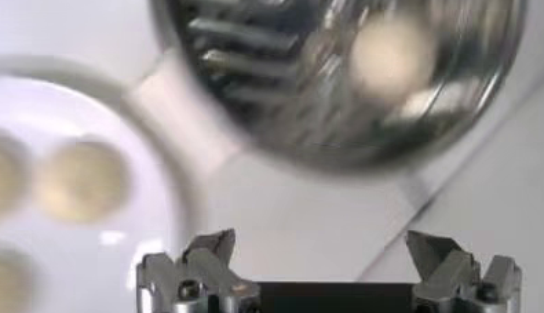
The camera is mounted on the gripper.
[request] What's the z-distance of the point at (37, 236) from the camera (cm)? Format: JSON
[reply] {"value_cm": 46.7}
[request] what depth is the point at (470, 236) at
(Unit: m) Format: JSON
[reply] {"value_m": 0.508}
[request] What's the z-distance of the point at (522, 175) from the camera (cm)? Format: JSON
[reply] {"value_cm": 50.1}
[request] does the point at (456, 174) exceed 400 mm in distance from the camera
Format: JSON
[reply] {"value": true}
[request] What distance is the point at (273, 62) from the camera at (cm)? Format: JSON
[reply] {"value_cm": 36.9}
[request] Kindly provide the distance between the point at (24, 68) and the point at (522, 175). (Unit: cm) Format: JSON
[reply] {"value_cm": 54.2}
